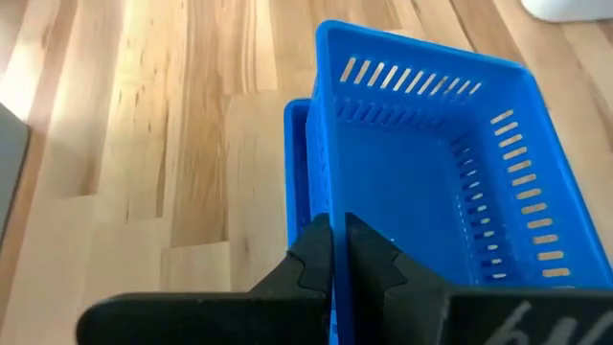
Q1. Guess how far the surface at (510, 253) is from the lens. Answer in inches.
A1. 6.3 inches

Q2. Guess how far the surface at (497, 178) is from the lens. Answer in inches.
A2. 6.8 inches

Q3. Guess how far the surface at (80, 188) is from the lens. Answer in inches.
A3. 8.6 inches

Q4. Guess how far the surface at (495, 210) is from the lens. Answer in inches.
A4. 6.7 inches

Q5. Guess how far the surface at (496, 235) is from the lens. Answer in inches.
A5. 6.6 inches

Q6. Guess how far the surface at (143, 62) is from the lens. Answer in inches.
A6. 10.5 inches

